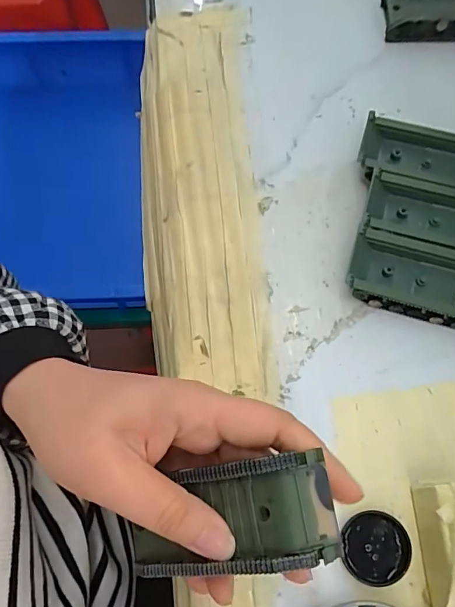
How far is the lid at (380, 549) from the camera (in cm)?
23.1
